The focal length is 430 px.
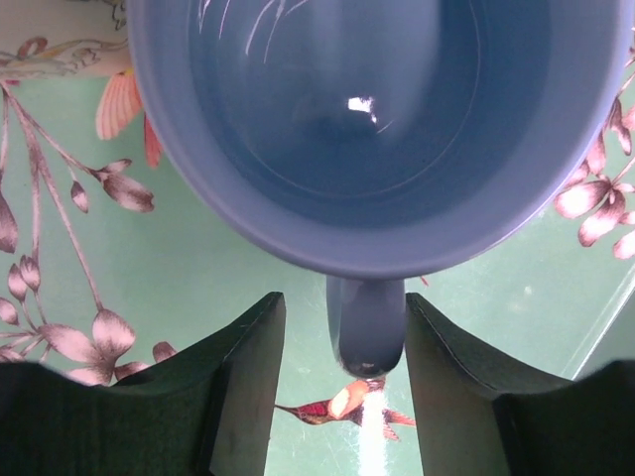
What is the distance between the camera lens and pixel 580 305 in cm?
19.0

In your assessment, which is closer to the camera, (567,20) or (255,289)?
(567,20)

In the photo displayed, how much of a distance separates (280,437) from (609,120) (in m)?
0.205

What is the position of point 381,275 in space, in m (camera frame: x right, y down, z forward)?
(0.012, 0.007, 0.076)

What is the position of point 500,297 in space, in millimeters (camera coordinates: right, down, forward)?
(83, 27, 187)

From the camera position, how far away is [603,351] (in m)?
0.195

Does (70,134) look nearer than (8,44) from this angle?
No

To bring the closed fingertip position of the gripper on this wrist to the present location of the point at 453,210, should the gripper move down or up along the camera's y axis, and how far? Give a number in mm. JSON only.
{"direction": "up", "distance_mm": 26}

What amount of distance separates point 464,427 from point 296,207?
0.049m

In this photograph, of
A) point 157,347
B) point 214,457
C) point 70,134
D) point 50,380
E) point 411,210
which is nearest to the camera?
point 50,380

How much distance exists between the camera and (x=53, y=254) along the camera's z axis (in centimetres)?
17.7

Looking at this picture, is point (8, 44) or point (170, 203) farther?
point (170, 203)

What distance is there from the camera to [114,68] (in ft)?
0.462

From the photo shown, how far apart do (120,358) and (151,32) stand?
0.160 metres

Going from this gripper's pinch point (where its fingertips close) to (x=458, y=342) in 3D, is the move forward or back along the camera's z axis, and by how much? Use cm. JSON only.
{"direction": "back", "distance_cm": 5.6}

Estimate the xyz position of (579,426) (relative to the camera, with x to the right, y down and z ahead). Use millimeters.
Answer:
(25, 18, 38)

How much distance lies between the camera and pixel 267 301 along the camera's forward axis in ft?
0.435

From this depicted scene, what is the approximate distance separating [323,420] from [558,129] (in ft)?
0.571

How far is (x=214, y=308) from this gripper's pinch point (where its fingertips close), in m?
0.066

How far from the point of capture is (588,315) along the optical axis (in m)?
0.192

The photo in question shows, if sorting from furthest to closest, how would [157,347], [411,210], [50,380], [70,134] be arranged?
1. [157,347]
2. [70,134]
3. [411,210]
4. [50,380]

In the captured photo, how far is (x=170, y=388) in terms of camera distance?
64 millimetres

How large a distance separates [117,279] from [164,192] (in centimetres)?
4.3

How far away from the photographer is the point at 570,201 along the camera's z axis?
6.81 inches

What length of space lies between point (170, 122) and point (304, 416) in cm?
17.1

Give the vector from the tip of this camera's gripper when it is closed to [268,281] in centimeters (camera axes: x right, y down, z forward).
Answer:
(-3.1, -0.2, 3.4)

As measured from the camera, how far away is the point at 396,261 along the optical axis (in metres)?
0.077
